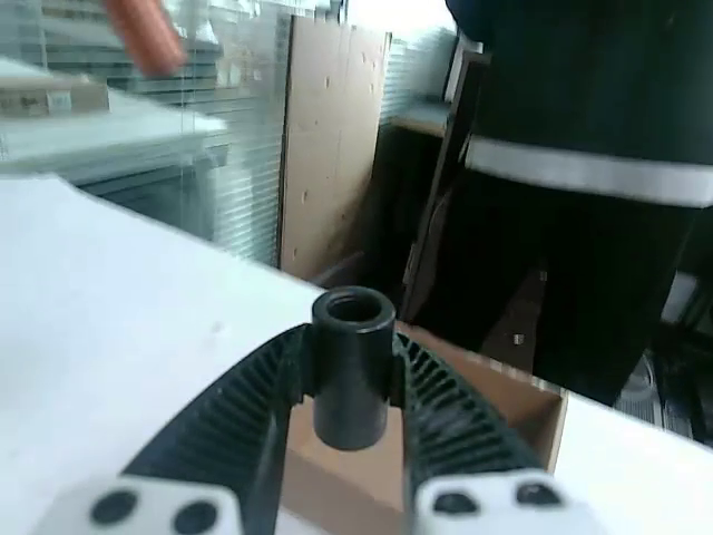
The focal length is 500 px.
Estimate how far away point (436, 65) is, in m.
1.689
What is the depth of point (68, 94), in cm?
71.8
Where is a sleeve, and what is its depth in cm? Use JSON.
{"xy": [352, 373], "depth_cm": 12.2}
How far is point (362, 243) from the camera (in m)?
1.546
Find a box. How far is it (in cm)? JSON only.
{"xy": [524, 407], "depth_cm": 36.6}
